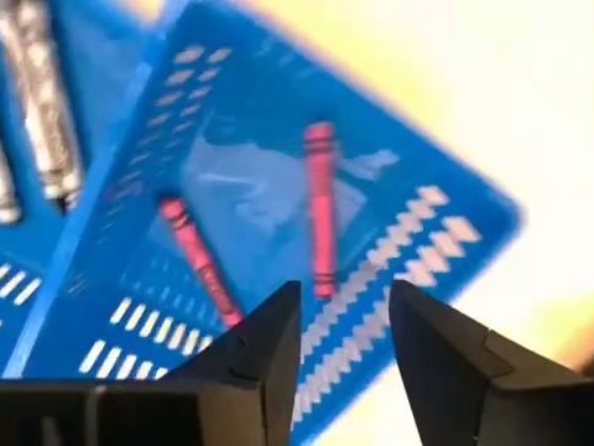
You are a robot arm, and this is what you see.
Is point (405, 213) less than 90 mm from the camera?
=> nope
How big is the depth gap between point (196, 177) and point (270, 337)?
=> Something like 97 mm.
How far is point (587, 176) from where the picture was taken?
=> It's 159 mm away.
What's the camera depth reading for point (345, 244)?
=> The camera is 178 mm from point (345, 244).
